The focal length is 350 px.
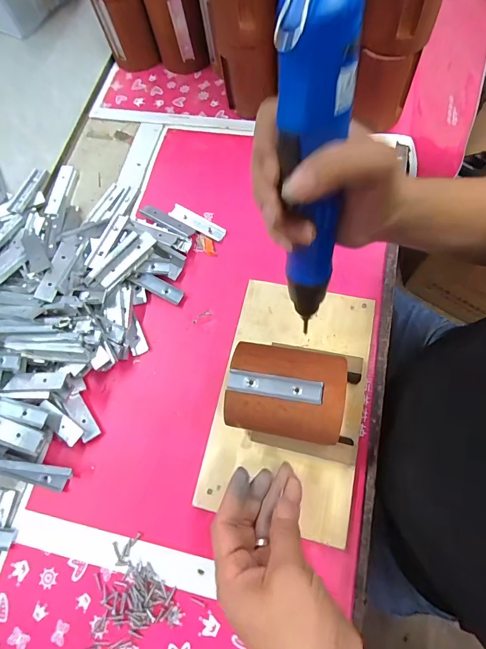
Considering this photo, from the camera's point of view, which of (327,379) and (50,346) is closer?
(327,379)

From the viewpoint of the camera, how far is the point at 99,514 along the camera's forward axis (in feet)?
1.164

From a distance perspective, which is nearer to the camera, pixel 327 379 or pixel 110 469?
pixel 327 379

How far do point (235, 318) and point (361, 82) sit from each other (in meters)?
0.330

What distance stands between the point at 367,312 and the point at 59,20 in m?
0.739

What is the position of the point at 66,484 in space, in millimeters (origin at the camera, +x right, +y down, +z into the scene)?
(-177, 161, 364)

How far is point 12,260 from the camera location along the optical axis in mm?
422

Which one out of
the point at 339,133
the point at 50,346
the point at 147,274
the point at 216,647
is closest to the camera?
the point at 339,133

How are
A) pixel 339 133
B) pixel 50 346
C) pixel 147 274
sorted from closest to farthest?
pixel 339 133 → pixel 50 346 → pixel 147 274

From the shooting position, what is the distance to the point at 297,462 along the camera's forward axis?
1.129 feet

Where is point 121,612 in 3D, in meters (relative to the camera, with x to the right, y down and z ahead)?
(-0.108, 0.257, 0.322)

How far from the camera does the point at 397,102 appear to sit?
0.447m

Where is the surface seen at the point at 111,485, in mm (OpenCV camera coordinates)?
(-132, 162, 363)

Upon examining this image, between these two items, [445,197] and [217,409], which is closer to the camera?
[445,197]

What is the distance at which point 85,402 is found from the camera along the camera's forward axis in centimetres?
38.6

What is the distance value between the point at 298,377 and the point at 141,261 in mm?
241

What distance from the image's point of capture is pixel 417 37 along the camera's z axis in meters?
0.364

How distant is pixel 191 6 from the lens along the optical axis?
48.4cm

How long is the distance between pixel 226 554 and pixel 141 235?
0.334 m

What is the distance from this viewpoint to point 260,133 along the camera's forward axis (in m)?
0.202

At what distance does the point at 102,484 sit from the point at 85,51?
0.671 meters

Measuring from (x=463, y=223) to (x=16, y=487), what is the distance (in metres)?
0.488

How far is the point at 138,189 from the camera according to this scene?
0.492 metres
